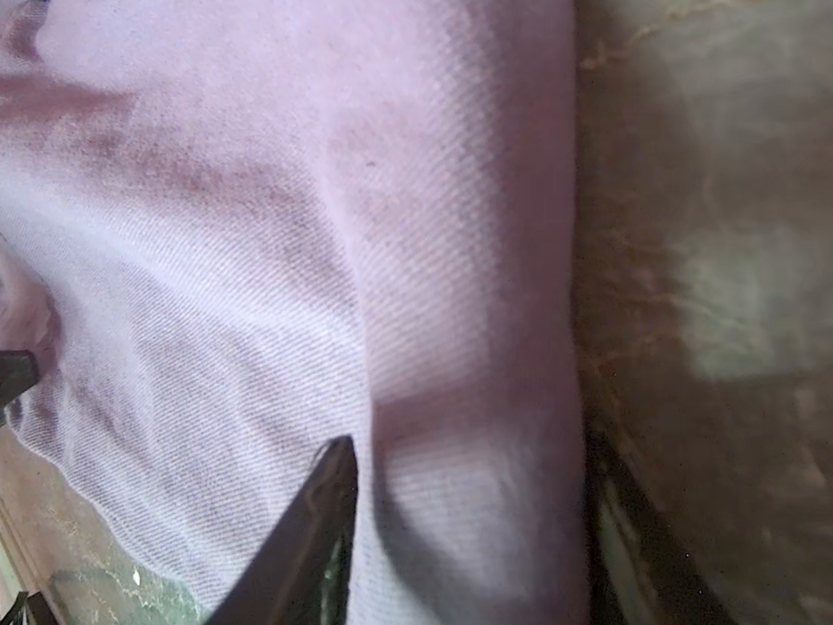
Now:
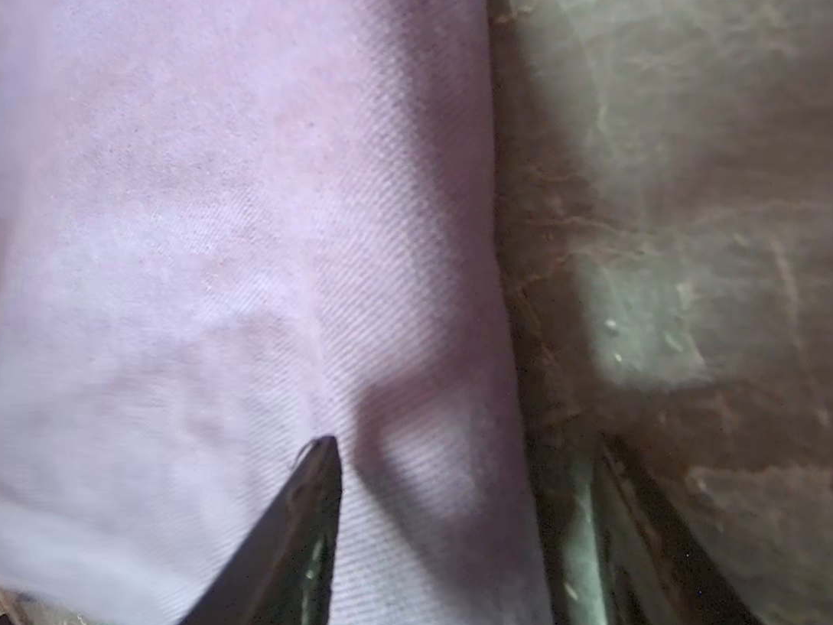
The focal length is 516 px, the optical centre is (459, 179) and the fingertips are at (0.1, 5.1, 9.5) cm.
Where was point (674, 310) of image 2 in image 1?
[788, 418]
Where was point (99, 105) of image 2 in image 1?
[140, 104]
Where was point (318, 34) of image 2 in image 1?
[392, 72]
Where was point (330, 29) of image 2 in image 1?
[407, 70]
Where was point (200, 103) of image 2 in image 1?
[257, 113]
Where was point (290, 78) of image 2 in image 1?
[355, 101]
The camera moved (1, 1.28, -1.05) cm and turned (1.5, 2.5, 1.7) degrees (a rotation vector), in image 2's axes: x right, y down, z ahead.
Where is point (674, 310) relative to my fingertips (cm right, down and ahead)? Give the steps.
Same point in image 1: (788, 418)
Lens distortion: small
Without the rotation = (788, 418) rotated by (-1.5, -2.5, -1.7) degrees = (768, 419)
Parallax in y = 419 - 310 = 109 px
Pixels from centre = 419 - 179 = 240 px
Depth = (focal length * move down - pixels from centre * move ahead) / parallax = (516 * 1.28 - 240 * (-1.05)) / 109 = (660.48 - (-252)) / 109 = 912.48 / 109 = 8.4 cm
Right of the camera = (x - centre x) * depth / focal length = (674 - 459) * 8.4 / 516 = 3.5 cm
Down from the camera = (y - centre y) * depth / focal length = (310 - 179) * 8.4 / 516 = 2.1 cm
Offset = (right, down, depth) - fingertips = (3.5, 2.1, 8.4) - (0.1, 5.1, 9.5) = (3.4, -3.0, -1.1) cm
Between the fingers? no
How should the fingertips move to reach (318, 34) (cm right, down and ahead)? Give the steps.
Same point in image 1: (392, 72)
Lens distortion: small
Without the rotation = (392, 72) rotated by (-1.5, -2.5, -1.7) degrees = (366, 88)
Parallax in y = 88 - 34 = 54 px
Pixels from centre = 88 - 179 = -91 px
Depth = (focal length * move down - pixels from centre * move ahead) / parallax = (516 * 1.28 - (-91) * (-1.05)) / 54 = (660.48 - 95.55) / 54 = 564.93 / 54 = 10.5 cm
Right of the camera ≈ -2.8 cm
Down from the camera ≈ -2.7 cm
Offset = (right, down, depth) - fingertips = (-2.8, -2.7, 10.5) - (0.1, 5.1, 9.5) = (-2.9, -7.8, 1.0) cm
Between the fingers? no
